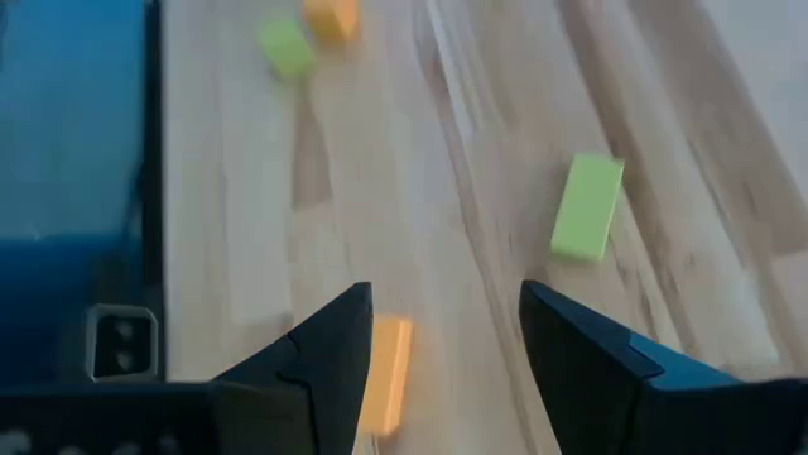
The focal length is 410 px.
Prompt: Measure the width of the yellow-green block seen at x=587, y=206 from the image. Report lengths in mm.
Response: About 30 millimetres

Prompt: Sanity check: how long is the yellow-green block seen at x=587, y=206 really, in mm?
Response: About 67 millimetres

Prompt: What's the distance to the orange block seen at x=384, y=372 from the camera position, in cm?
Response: About 21.8 centimetres

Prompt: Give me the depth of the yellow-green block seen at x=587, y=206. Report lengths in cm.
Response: About 23.9 centimetres

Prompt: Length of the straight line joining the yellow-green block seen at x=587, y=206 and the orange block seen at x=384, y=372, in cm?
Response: About 14.9 centimetres

